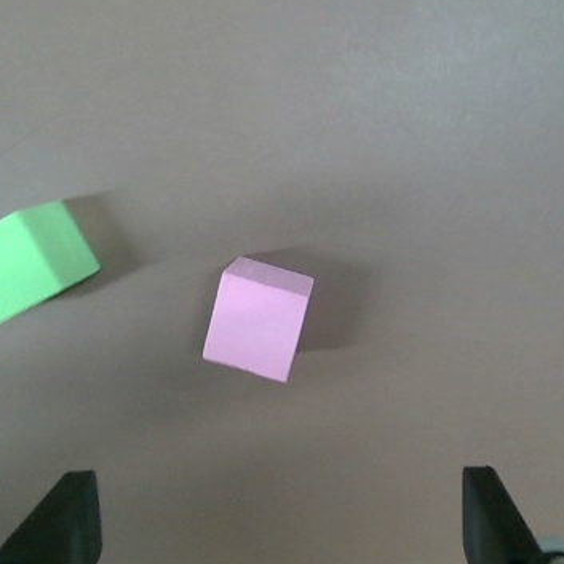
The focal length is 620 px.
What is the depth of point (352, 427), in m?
0.482
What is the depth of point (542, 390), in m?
0.464
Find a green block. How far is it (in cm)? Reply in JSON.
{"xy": [29, 256], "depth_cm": 41.3}
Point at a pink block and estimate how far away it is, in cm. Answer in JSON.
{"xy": [261, 304], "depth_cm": 40.6}
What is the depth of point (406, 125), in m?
0.436
